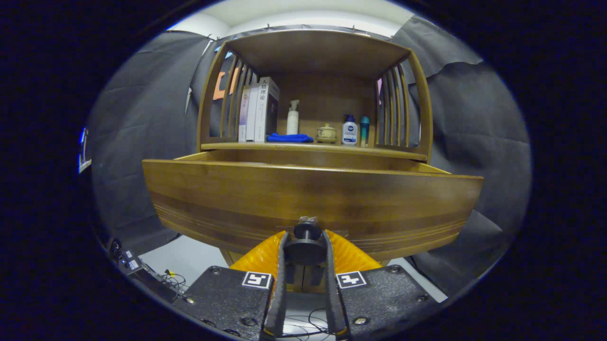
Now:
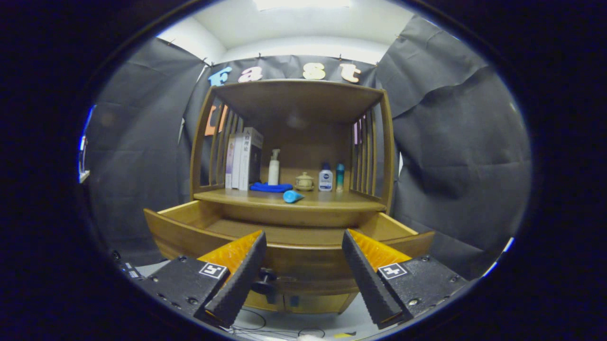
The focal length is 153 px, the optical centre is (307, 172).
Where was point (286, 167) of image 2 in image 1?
[306, 119]
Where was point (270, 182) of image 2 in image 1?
[289, 132]
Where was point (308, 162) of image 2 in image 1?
[330, 115]
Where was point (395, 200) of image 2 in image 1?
hidden
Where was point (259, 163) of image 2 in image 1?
[275, 115]
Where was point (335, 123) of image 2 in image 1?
[358, 78]
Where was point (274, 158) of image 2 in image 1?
[293, 109]
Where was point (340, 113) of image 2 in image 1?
[364, 67]
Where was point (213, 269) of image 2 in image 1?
on the gripper
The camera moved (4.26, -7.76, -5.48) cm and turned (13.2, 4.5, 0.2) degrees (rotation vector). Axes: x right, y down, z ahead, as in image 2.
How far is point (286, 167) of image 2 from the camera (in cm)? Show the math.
In image 1: (306, 119)
Lens distortion: too large to triangulate
Depth by eye ≈ 69.2 cm
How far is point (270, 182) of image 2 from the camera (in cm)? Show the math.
In image 1: (289, 132)
Lens distortion: too large to triangulate
Depth by eye ≈ 63.9 cm
